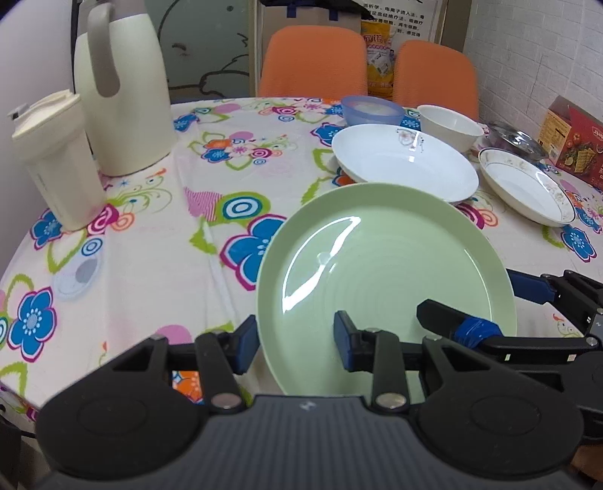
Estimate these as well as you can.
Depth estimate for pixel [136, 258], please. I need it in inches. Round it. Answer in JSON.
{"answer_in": 8}
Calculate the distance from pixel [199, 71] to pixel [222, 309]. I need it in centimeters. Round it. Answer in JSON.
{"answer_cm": 148}
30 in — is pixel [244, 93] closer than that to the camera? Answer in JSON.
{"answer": false}
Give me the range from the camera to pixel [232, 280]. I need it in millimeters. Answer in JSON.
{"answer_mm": 201}
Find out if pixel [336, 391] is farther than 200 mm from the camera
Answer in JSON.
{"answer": false}
